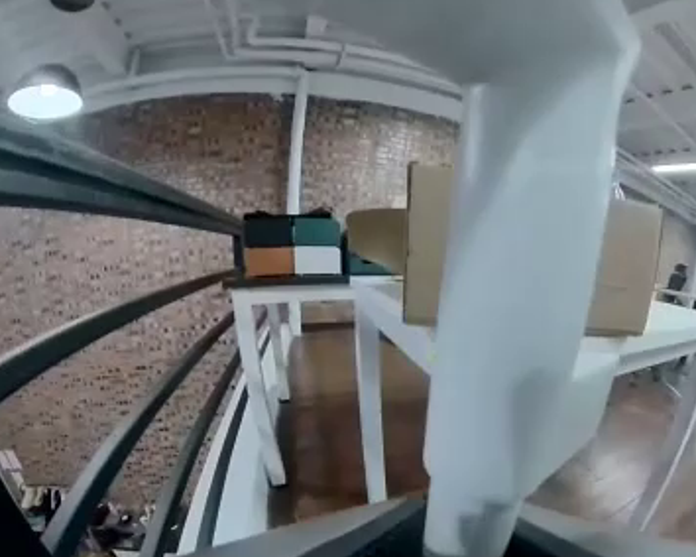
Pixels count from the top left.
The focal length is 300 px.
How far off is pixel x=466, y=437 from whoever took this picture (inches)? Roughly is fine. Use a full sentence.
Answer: Seen from the camera, pixel x=466, y=437 lies at a depth of 2 in.
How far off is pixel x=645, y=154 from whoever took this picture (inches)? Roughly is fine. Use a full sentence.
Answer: Seen from the camera, pixel x=645, y=154 lies at a depth of 127 in.
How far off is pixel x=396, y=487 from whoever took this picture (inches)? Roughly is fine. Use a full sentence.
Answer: Seen from the camera, pixel x=396, y=487 lies at a depth of 37 in.
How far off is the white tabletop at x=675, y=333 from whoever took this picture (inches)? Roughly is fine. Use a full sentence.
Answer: Seen from the camera, the white tabletop at x=675, y=333 lies at a depth of 8 in.
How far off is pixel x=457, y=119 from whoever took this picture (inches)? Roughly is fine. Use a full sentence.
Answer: Seen from the camera, pixel x=457, y=119 lies at a depth of 122 in.
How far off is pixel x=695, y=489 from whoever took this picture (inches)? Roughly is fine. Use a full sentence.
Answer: Seen from the camera, pixel x=695, y=489 lies at a depth of 19 in.
